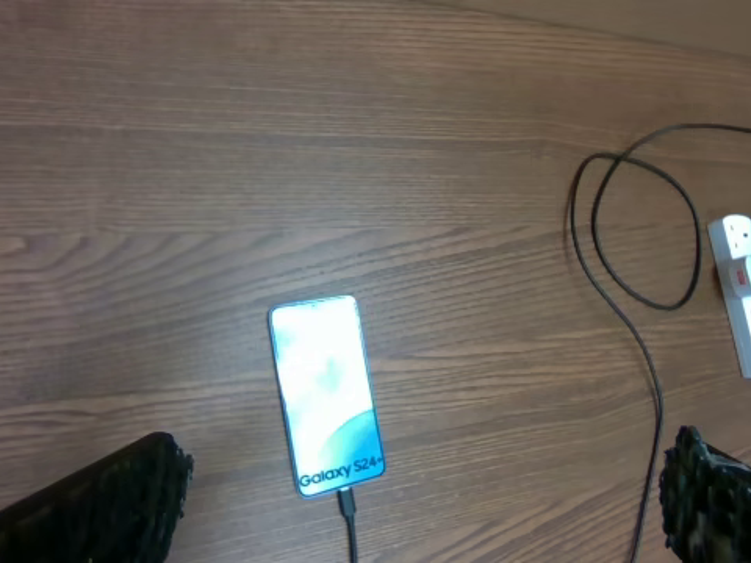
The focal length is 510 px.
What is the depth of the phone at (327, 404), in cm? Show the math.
True size: about 15.6 cm
Edge pixels: (310, 301), (342, 486)
Apparent size = sqrt((342 - 310)^2 + (486 - 301)^2) = 188 px
Distance from the camera = focal length * true size / apparent size = 510 * 15.6 / 188 = 42.3 cm
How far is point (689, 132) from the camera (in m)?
0.681
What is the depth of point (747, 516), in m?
0.074
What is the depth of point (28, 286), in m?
0.367
